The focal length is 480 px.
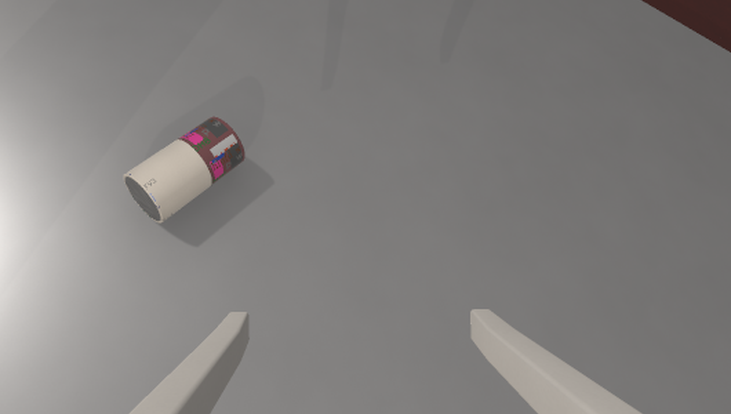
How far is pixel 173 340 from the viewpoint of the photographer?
0.795ft

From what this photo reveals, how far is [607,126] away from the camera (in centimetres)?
42.9

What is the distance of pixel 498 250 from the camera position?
1.096 feet

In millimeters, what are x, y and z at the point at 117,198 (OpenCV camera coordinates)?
(-143, -5, 262)

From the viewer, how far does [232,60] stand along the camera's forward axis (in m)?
0.331

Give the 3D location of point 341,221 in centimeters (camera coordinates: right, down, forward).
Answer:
(-1.7, 0.8, 30.4)

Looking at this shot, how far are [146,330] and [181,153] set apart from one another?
9.2cm

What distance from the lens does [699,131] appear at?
46.6 cm

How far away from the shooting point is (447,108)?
14.89 inches

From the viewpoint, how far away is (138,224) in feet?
0.853

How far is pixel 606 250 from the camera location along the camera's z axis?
0.365m

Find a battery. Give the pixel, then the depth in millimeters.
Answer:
(185, 169), 249 millimeters
